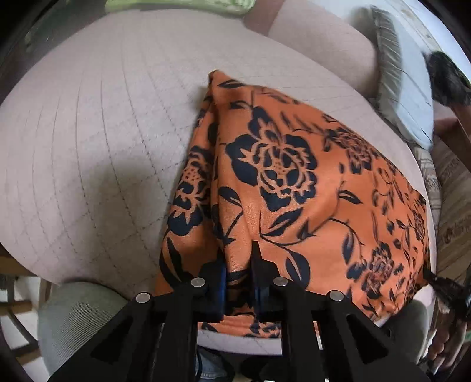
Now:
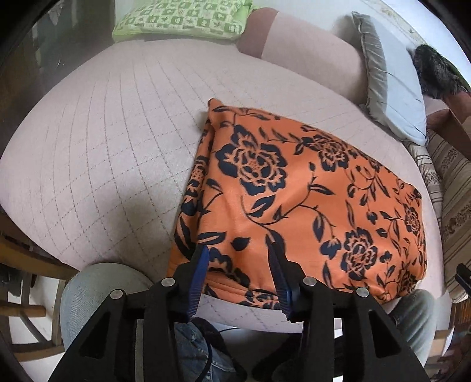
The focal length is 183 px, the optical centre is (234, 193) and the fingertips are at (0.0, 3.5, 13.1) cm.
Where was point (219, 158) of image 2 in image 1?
[232, 156]
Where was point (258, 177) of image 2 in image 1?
[283, 185]
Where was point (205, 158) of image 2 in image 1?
[204, 151]
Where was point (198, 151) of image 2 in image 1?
[192, 139]
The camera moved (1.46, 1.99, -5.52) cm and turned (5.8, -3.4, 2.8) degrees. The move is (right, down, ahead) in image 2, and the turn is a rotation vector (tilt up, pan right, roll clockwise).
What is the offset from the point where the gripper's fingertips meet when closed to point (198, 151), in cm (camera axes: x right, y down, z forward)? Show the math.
Same point in image 1: (192, 139)
Lens distortion: too large to triangulate
Depth: about 21.5 cm
Right of the camera: about -4.4 cm
Down from the camera: about -5.1 cm
Offset = (right, down, depth) - fingertips = (-4.4, -5.1, 21.5) - (0.0, 3.5, 13.1) = (-4.4, -8.6, 8.4) cm
If I closed now, would that point be between the fingertips? no
